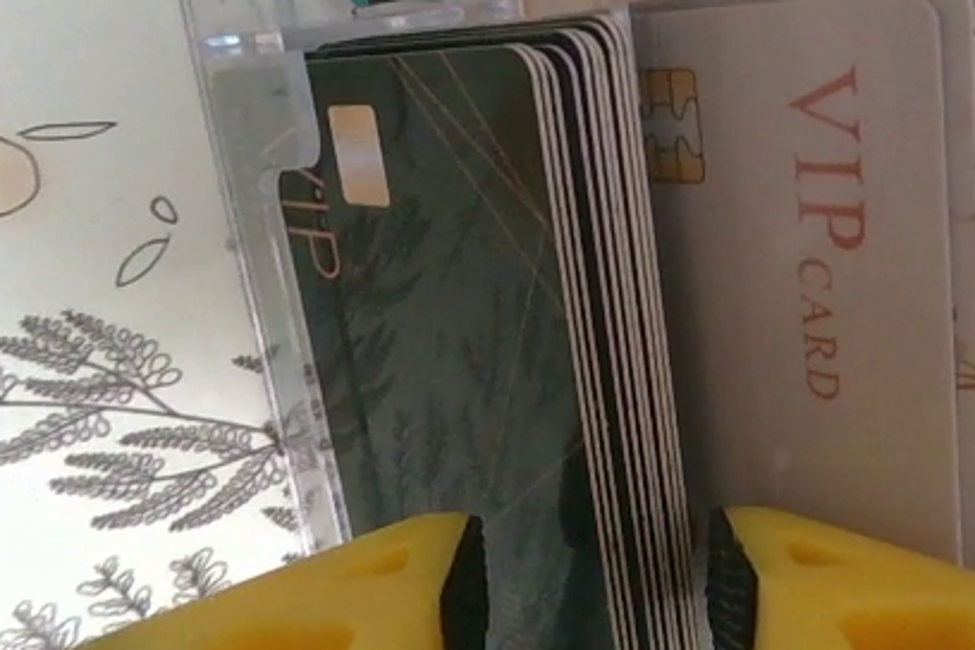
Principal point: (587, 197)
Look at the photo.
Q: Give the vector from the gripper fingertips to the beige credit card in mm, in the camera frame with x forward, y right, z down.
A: [-14, 17, -41]
